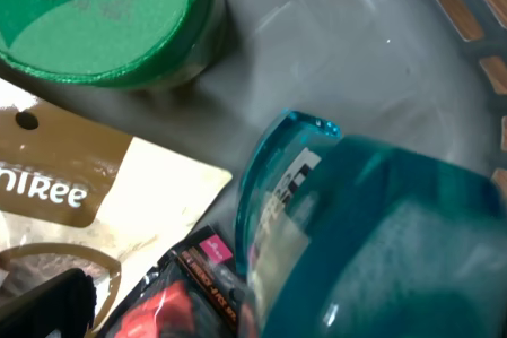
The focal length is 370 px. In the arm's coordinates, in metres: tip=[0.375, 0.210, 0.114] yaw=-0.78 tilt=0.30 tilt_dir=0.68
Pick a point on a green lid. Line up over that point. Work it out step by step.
Green lid: pixel (93, 19)
Spot straight below the gripper: (264, 194)
Error right in the image ≈ -0.045 m
Error up in the image ≈ 0.068 m
Image right, in the arm's axes = (cos(yaw), sin(yaw)) = (cos(-0.78), sin(-0.78)) = (0.711, -0.703)
Image up, in the arm's axes = (-sin(yaw), cos(yaw)) = (0.703, 0.711)
Move = error right × image right + error up × image up = -0.045 × (0.711, -0.703) + 0.068 × (0.703, 0.711) = (0.016, 0.080) m
New position = tip + move = (0.375, 0.210) + (0.016, 0.080) = (0.391, 0.290) m
Distance to move = √(0.016² + 0.080²) = 0.082 m
Lined up to begin with (within 0.02 m)? 0.082 ≥ 0.02, so no
